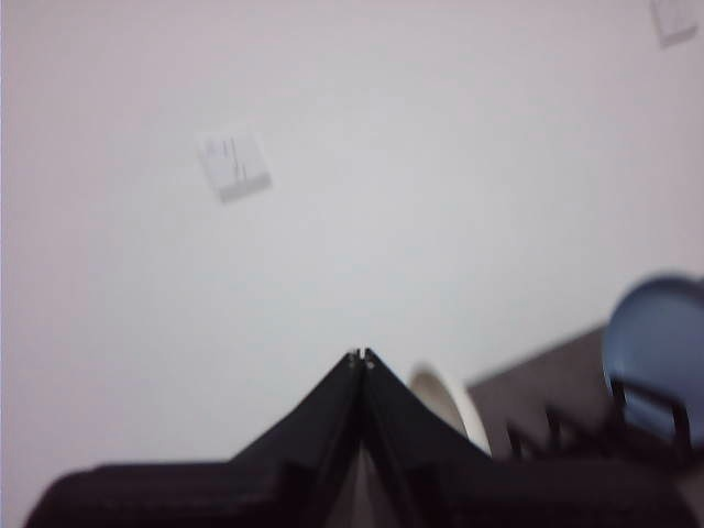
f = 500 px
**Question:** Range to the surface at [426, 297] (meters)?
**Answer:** 0.87 m

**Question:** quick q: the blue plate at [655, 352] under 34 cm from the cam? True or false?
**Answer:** false

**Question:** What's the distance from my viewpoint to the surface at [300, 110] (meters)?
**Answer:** 0.78 m

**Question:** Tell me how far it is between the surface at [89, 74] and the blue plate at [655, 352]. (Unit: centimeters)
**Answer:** 84 cm

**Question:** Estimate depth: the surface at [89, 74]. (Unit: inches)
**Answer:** 28 in

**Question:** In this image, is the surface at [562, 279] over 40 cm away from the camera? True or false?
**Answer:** true

